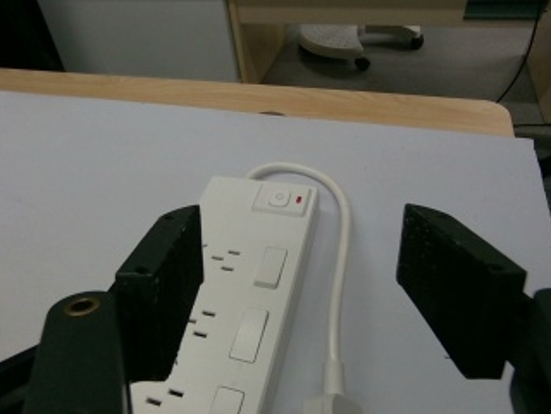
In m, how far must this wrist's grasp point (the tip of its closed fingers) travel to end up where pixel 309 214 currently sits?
0.14

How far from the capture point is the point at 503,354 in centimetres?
7.3

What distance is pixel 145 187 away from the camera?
329 millimetres

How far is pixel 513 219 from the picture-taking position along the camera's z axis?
10.61 inches

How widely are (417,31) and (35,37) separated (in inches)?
64.53

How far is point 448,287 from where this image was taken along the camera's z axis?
0.268 ft

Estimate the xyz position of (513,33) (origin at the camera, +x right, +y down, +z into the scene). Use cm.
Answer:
(116.0, -84.2, 182.3)

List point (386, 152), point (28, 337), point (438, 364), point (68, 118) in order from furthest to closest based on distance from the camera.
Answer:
point (68, 118) → point (386, 152) → point (28, 337) → point (438, 364)

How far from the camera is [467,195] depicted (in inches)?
11.40

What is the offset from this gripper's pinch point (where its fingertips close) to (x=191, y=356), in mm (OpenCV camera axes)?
(-50, 71, 81)

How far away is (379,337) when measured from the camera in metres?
0.22

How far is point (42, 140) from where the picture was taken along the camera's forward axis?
1.310 ft

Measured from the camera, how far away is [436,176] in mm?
306

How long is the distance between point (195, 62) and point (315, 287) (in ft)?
4.60

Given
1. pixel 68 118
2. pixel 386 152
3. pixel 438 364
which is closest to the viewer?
pixel 438 364

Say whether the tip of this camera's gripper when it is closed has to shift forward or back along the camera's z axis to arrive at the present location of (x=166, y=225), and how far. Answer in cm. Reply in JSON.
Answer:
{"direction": "back", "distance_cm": 2.4}

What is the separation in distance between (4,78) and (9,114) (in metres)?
0.17

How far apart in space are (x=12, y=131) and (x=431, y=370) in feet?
1.55

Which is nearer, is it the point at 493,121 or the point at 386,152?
the point at 386,152

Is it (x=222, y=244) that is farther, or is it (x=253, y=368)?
(x=222, y=244)

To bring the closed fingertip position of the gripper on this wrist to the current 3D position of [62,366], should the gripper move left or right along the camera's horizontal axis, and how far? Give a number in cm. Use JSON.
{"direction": "left", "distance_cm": 3.7}

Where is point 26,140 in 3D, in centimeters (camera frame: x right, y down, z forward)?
(-27.2, -7.3, 40.2)

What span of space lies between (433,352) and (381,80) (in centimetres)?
159.1

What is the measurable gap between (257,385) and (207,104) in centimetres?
35.3

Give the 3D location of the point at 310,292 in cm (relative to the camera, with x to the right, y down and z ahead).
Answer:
(2.3, 5.5, 24.3)

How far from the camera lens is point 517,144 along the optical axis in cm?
32.6
